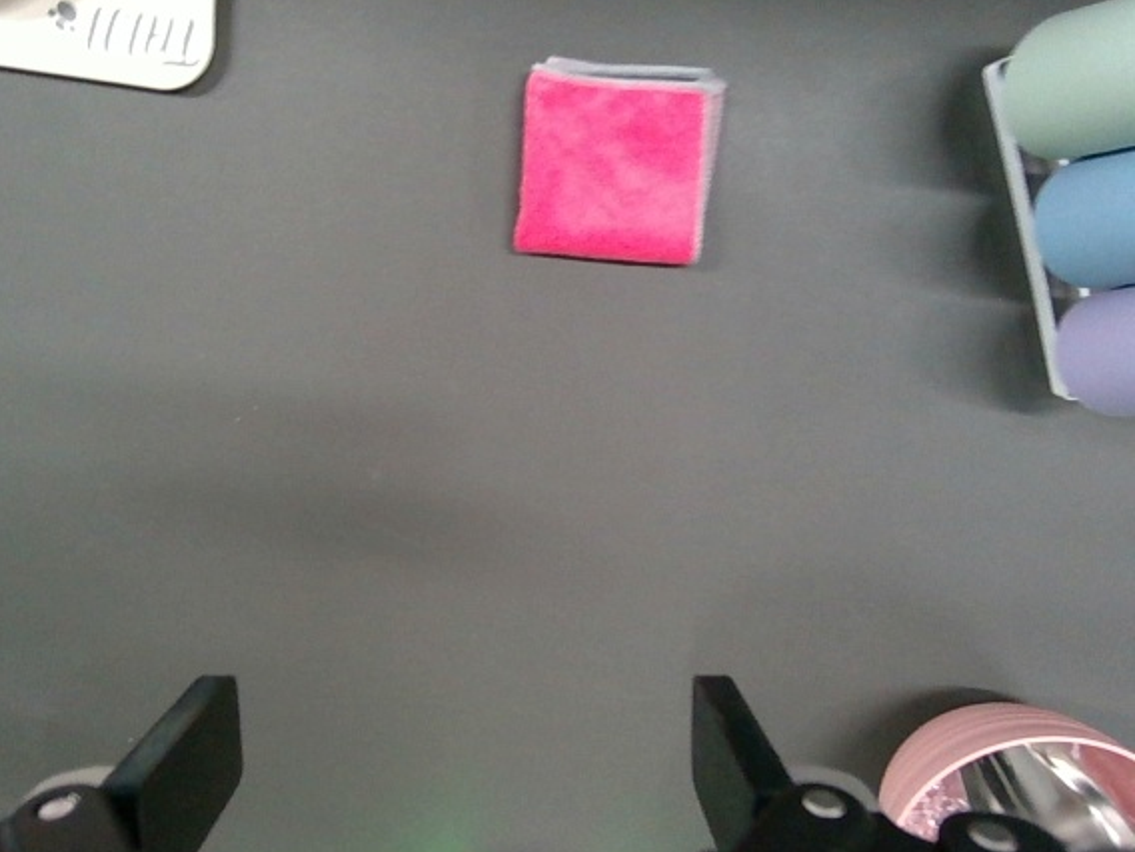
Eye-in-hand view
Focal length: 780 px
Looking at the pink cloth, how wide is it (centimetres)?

about 11.8cm

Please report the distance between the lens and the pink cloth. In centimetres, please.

about 48.7cm

